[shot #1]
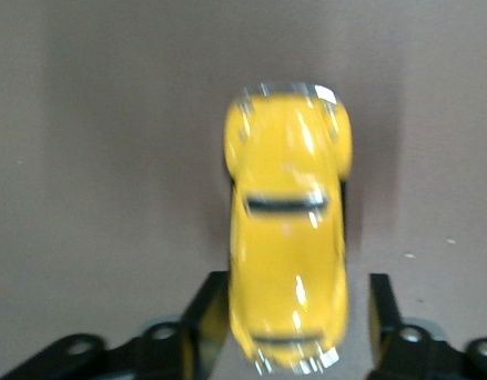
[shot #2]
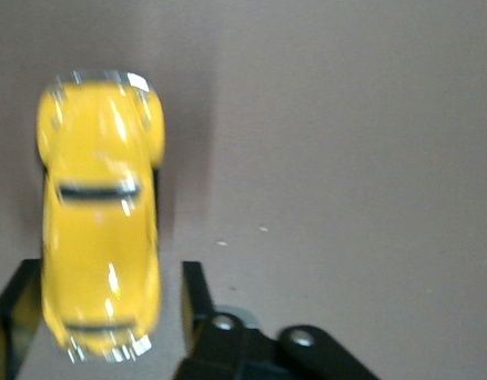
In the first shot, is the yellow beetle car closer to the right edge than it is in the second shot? yes
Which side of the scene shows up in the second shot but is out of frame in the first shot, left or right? right
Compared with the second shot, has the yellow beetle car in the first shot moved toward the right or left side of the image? right
